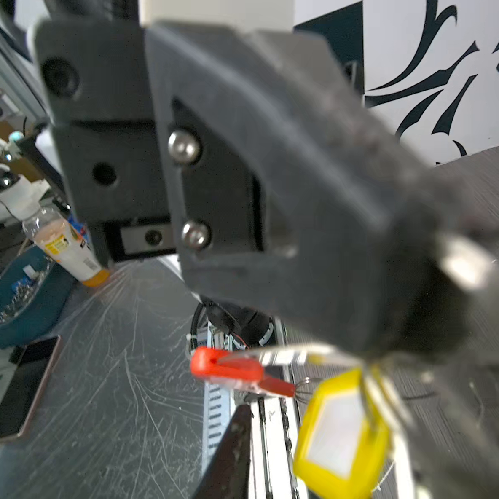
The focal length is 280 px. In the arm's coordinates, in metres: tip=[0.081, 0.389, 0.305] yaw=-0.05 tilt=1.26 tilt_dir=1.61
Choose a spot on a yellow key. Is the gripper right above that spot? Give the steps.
Yellow key: at (342, 433)
Spot straight below the gripper: below the image
Offset right in the image ≈ 0.021 m
Offset up in the image ≈ -0.008 m, after correcting for the viewing angle (in raw pixels, the point is above the landing spot)
Image right, in the arm's axes = (cos(yaw), sin(yaw)) = (cos(-0.05), sin(-0.05)) = (0.999, -0.050)
Image up, in the arm's axes = (-sin(yaw), cos(yaw)) = (0.050, 0.999)
Move = offset right × image right + offset up × image up = 0.021 × (0.999, -0.050) + (-0.008) × (0.050, 0.999) = (0.021, -0.009) m
Goal = tip + move = (0.081, 0.389) + (0.021, -0.009) = (0.102, 0.380) m
Distance to move = √(0.021² + (-0.009)²) = 0.023 m
Lined up (within 0.02 m)? 0.023 ≥ 0.02, so no
